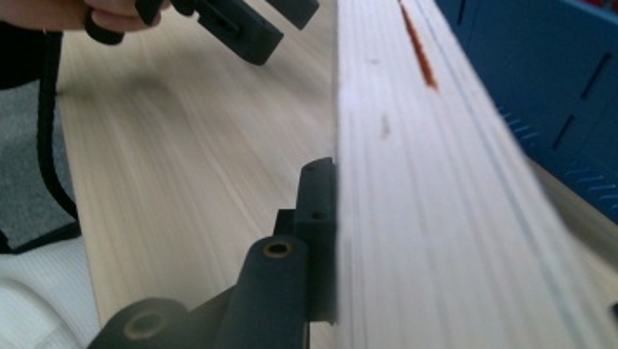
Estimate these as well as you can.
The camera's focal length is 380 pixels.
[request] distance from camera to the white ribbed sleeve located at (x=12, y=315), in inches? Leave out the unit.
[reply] 9.9
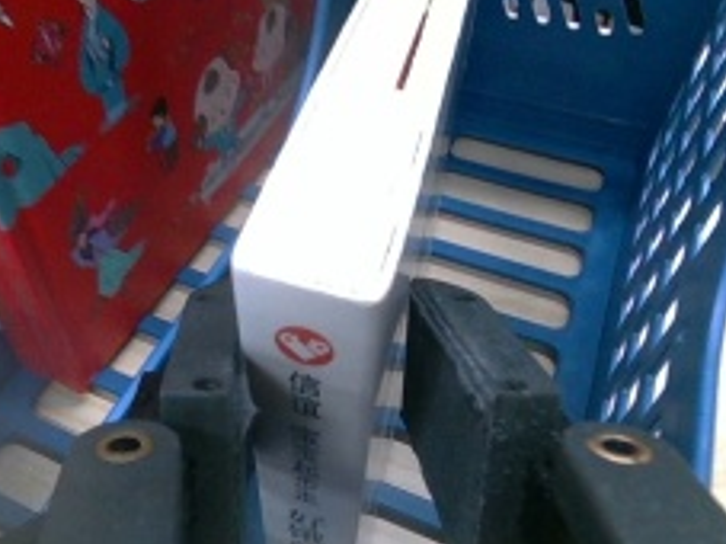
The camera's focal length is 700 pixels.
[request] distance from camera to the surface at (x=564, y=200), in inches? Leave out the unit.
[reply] 10.8
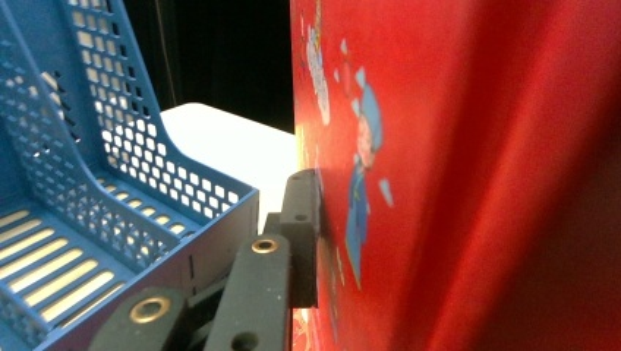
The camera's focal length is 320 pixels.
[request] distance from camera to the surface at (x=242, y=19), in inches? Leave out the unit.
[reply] 53.3
